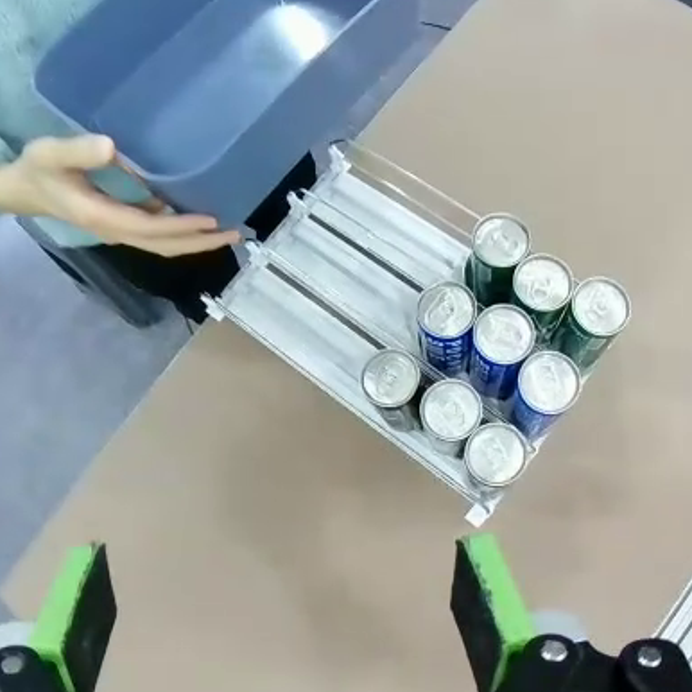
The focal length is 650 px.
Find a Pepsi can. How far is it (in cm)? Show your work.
Location: (506, 332)
Endpoints: (473, 343), (523, 358)
Apparent size = sqrt((523 - 473)^2 + (358 - 343)^2) = 52 px
Actual size ≈ 4.3 cm
Distance from the camera = focal length * actual size / apparent size = 650 * 4.3 / 52 = 53.8 cm
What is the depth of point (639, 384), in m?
0.602
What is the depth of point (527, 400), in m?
0.490
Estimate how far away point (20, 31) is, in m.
0.470
